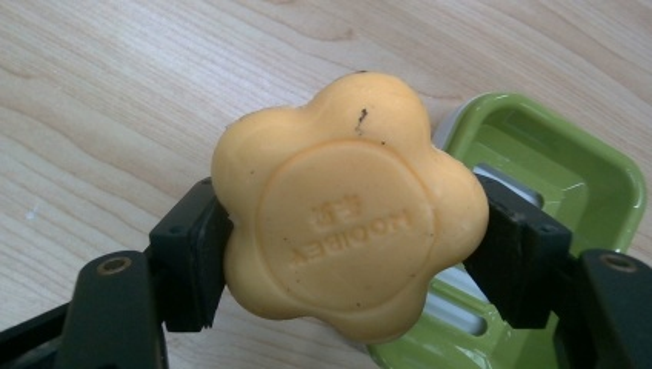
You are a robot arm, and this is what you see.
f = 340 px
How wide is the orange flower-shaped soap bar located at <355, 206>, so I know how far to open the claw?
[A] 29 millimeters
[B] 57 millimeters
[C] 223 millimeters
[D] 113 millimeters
B

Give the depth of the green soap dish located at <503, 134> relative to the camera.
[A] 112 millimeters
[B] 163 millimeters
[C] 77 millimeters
B

